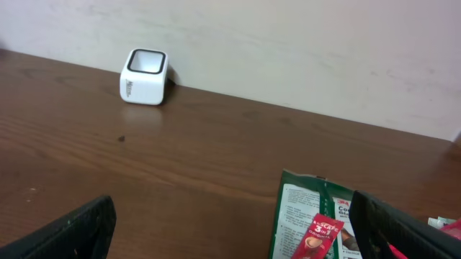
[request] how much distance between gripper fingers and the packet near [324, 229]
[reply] Around 235 millimeters to the packet near [324, 229].
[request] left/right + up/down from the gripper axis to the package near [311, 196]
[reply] Move the gripper 116 millimeters right and 153 millimeters down.
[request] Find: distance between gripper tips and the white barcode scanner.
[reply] Roughly 436 millimeters.
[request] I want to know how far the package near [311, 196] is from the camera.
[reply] Estimated at 329 millimeters.
